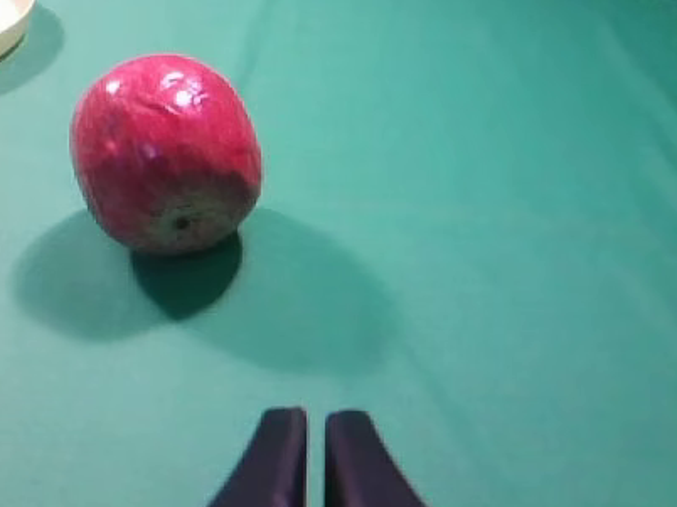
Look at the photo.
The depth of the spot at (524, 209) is 40.8cm.
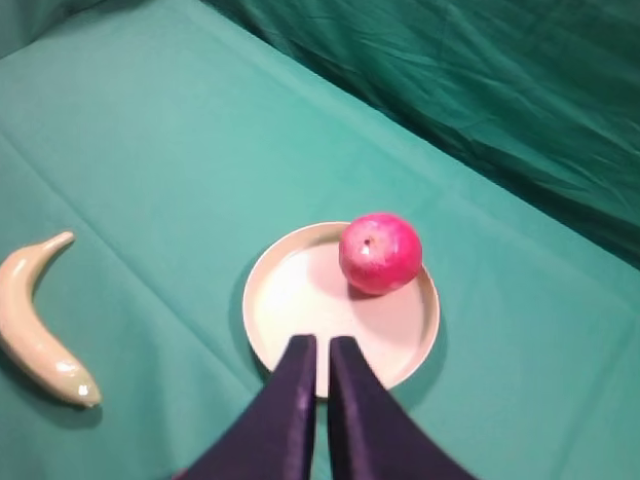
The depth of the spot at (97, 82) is 64.2cm.
